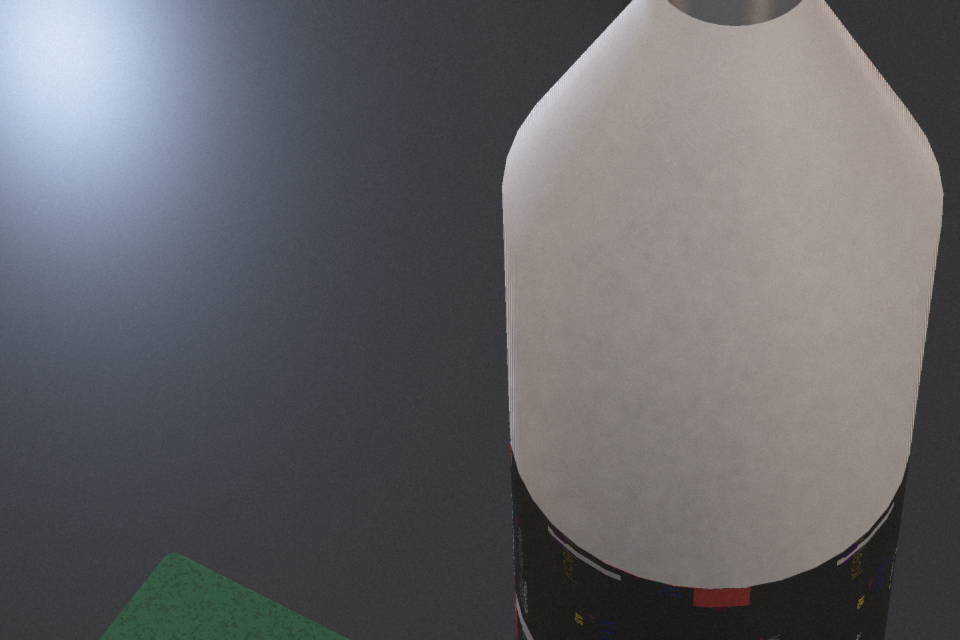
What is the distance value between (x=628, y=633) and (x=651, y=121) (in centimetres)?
14.2

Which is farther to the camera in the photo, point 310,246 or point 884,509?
point 310,246

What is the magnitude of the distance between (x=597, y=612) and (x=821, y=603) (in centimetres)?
4.9

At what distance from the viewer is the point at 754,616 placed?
664mm

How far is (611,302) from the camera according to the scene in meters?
0.596

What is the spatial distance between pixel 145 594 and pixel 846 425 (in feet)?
0.825

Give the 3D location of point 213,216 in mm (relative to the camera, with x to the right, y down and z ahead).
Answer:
(-79, -31, 927)

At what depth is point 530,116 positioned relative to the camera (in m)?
0.628

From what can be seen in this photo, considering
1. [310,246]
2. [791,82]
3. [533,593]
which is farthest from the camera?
[310,246]

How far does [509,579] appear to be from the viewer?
2.766 ft

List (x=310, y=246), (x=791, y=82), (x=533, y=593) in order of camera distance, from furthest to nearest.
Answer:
1. (x=310, y=246)
2. (x=533, y=593)
3. (x=791, y=82)

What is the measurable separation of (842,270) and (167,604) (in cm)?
27.5

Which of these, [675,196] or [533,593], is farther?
[533,593]

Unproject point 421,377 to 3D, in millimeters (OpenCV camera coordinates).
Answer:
(-17, 16, 887)

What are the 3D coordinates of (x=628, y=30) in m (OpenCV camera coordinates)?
(0.028, -0.054, 0.585)

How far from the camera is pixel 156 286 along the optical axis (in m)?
0.910

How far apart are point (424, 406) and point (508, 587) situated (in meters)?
0.066

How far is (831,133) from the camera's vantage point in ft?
1.911

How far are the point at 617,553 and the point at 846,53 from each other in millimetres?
126

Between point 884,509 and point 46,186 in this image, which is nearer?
point 884,509

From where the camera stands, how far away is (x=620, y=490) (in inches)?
25.04

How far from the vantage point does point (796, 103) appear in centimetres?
57.6

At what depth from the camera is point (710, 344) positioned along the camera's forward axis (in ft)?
1.944
